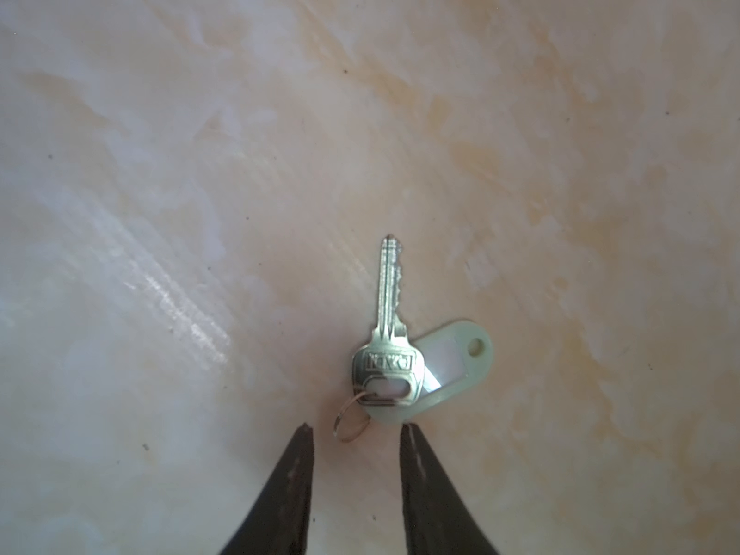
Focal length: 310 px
Which one's further back, the point at 655,301 or the point at 225,181?
the point at 655,301

From where this photo was taken, how far away is the point at 416,230 in mm?
103 millimeters

What's the camera depth reading for the point at 182,307 in mm?
91 millimeters

For this image, determine the depth of the point at 359,78. Use mm.
92 millimeters

the depth at the point at 222,336 in mm?
95 millimeters

